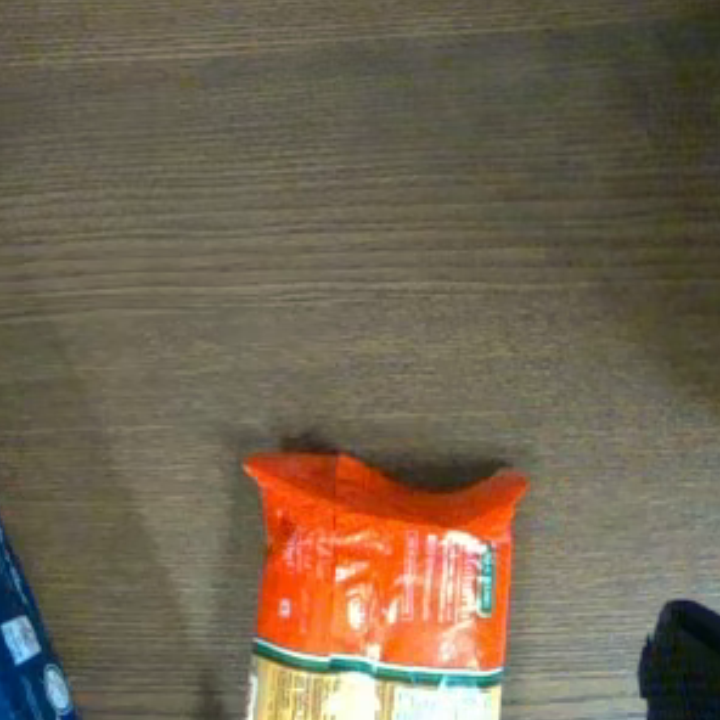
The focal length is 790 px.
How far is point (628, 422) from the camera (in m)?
0.28
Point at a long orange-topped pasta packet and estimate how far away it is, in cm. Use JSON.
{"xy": [380, 648], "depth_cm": 25.3}
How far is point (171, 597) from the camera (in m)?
0.30
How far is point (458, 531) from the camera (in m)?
0.26
